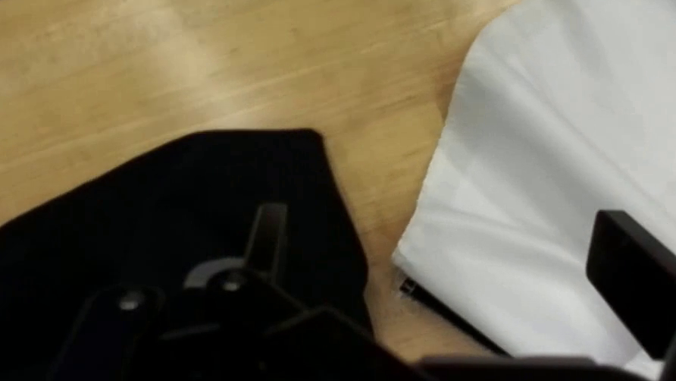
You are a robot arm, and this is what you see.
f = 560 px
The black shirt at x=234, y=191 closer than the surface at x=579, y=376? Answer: no
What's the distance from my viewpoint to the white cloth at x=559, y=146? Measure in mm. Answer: 272 millimetres
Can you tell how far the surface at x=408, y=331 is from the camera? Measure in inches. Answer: 11.5 inches
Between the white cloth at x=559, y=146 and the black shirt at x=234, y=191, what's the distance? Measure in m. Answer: 0.162 metres
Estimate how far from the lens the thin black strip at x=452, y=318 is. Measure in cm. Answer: 28.7 centimetres
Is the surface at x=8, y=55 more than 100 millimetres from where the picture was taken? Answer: yes
